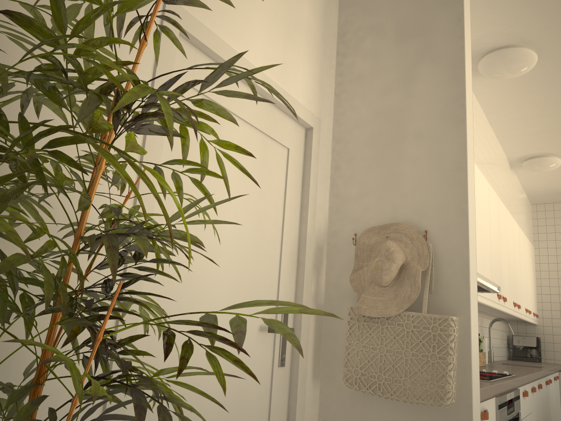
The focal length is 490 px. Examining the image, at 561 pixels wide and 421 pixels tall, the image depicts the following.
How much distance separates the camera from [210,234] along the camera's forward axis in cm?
158

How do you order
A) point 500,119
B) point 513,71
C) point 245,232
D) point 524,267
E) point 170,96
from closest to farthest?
point 170,96
point 245,232
point 513,71
point 500,119
point 524,267

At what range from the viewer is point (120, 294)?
26.4 inches

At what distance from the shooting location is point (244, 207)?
1.75 metres

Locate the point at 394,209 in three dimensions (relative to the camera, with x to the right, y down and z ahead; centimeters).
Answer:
(48, 1, 204)

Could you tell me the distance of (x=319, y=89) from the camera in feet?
7.30

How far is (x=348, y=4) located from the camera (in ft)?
8.01

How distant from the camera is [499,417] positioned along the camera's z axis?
7.48 feet

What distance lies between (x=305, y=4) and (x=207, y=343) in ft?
4.99

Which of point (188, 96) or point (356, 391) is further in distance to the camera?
point (356, 391)

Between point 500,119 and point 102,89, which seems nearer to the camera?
point 102,89

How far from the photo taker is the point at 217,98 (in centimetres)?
165

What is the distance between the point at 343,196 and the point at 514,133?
2.78 m

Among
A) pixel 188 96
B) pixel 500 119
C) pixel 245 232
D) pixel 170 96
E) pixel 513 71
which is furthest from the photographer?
pixel 500 119

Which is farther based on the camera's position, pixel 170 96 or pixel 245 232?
pixel 245 232

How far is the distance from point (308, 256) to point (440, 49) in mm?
1062

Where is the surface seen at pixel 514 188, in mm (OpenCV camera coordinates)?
(2463, -190, 5110)

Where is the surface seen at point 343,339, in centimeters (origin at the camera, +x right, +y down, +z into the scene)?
(26, 55, 202)

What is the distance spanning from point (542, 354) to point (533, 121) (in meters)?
3.29

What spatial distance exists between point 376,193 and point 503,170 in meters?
3.00

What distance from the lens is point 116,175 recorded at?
89 cm

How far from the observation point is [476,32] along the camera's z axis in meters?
2.90

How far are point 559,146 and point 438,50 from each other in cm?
299
